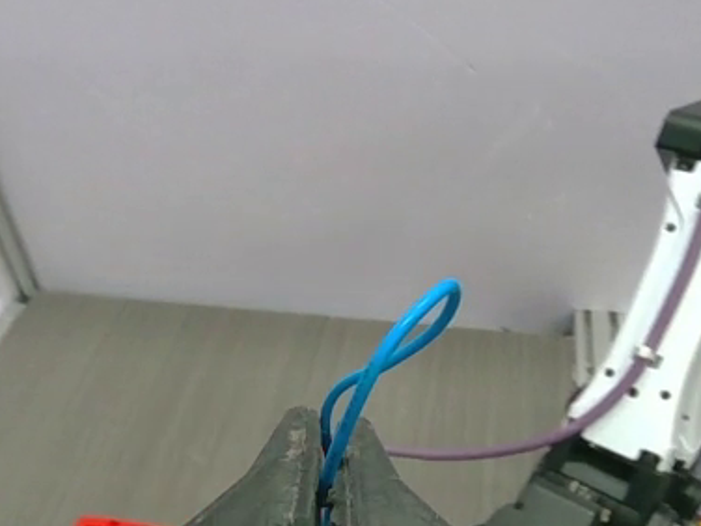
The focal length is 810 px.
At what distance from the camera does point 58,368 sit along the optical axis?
3.154 ft

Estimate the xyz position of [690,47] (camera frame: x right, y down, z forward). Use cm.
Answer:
(31.2, -19.6, 76.1)

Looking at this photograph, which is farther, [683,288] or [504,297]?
[504,297]

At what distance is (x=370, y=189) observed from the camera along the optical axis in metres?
0.910

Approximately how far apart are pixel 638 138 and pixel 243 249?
0.465 meters

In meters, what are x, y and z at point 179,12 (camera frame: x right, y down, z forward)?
(-0.172, -0.251, 0.828)

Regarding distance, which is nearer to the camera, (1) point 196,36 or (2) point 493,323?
(1) point 196,36

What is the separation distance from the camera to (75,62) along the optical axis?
0.884 metres

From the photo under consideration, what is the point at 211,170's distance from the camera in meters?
0.935

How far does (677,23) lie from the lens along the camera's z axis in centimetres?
75.0

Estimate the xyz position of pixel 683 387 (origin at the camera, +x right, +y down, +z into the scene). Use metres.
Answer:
(0.190, 0.071, 0.459)

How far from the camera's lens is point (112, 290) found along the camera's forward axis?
107.7 cm

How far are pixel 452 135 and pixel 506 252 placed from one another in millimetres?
161

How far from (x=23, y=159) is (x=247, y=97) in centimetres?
30.7

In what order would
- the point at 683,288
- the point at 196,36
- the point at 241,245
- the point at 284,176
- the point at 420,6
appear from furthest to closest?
the point at 241,245 → the point at 284,176 → the point at 196,36 → the point at 420,6 → the point at 683,288

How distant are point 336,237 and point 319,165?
0.315 ft

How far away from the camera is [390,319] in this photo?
3.305 ft

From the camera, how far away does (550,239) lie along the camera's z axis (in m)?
0.910

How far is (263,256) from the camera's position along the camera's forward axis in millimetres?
994

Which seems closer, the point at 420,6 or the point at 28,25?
the point at 420,6

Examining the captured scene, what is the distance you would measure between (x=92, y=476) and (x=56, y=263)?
13.69 inches

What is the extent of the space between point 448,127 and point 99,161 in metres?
0.410

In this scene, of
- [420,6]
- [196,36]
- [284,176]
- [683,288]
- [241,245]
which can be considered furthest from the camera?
[241,245]
